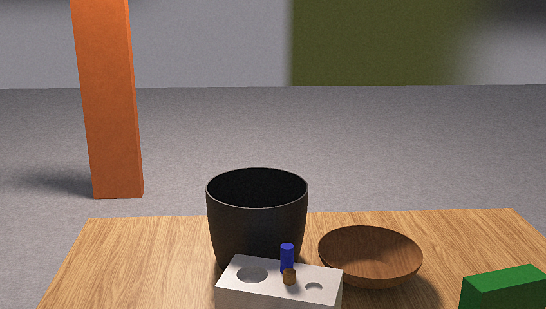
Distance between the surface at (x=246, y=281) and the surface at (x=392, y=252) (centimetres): 30 centimeters
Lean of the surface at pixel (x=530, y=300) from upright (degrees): 0°
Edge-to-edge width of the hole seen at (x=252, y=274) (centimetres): 5 centimeters
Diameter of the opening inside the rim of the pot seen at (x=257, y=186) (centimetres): 17 centimeters
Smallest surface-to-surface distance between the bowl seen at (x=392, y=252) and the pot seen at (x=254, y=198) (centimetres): 3 centimeters
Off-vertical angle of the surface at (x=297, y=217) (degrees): 2°
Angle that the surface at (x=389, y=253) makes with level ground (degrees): 37°
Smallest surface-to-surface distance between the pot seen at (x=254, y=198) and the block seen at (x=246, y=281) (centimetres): 3 centimeters
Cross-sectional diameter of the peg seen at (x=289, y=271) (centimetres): 2 centimeters
